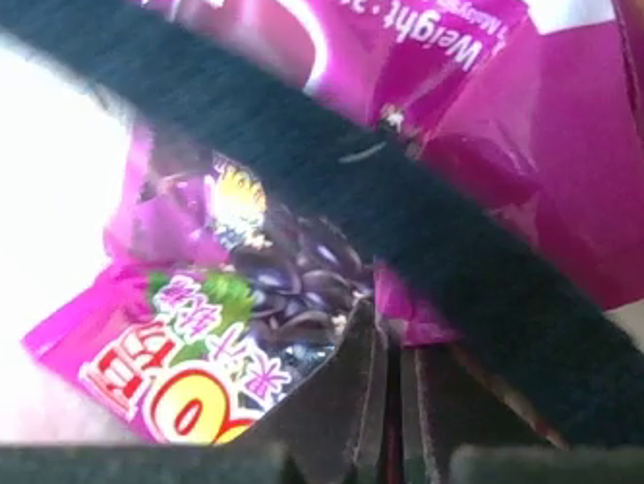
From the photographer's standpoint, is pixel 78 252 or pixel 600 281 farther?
pixel 78 252

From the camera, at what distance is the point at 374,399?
0.309 feet

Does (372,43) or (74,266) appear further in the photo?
(74,266)

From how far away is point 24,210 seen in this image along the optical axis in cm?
26.7

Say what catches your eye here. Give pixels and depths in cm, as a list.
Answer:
- purple packet (424, 37): 11.8 cm

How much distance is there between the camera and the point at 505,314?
0.107m

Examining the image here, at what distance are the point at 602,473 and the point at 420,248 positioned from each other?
0.078 metres

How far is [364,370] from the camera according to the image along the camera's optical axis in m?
0.104

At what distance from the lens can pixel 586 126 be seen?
11.2cm

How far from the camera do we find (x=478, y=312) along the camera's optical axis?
0.353ft

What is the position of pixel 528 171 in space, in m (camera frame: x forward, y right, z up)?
(0.111, 0.031, 0.011)

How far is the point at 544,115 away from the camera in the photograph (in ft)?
0.364

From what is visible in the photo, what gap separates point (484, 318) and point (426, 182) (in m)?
0.022

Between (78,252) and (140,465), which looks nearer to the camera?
(140,465)

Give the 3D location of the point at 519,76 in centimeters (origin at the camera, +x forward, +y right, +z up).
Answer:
(11.2, 3.0, 2.5)

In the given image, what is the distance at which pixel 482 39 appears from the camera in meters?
0.116

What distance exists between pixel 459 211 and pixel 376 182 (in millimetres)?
13

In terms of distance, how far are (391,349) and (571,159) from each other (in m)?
0.040
